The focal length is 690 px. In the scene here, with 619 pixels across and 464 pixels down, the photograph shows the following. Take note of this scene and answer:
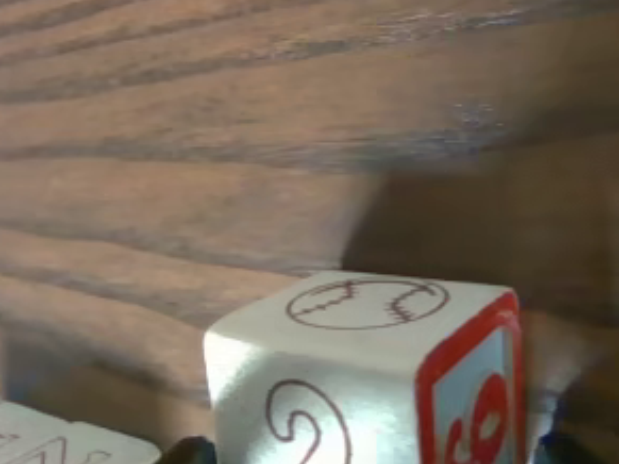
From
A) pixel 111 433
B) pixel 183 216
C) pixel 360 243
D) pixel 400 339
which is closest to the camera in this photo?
pixel 400 339

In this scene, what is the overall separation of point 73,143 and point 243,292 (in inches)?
1.94

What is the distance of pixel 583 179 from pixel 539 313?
0.063 ft

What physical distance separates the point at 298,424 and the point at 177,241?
0.192 ft

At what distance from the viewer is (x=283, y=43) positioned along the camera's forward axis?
4.15 inches

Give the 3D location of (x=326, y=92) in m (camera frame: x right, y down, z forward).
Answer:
(0.003, -0.021, 0.103)

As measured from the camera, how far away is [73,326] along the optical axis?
157 mm

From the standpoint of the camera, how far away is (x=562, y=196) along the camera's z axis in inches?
3.34

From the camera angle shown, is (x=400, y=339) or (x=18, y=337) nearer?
(x=400, y=339)

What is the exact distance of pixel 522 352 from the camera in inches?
3.65

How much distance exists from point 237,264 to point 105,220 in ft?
0.12

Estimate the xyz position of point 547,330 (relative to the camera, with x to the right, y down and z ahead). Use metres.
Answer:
(0.032, 0.013, 0.090)

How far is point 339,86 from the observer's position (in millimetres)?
101

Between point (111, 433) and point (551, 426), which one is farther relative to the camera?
point (111, 433)

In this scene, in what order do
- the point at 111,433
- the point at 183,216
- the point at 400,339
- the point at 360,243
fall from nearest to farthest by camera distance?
1. the point at 400,339
2. the point at 360,243
3. the point at 183,216
4. the point at 111,433

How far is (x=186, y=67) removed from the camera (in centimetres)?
11.9

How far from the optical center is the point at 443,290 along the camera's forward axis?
92 mm

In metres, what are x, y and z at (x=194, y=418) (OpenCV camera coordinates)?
(-0.022, 0.037, 0.139)

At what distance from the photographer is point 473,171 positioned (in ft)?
0.30

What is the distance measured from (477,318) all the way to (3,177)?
0.12 metres

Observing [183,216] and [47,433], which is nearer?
[183,216]

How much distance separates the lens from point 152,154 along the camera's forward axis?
5.08 inches

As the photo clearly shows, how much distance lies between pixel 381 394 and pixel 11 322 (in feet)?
0.42
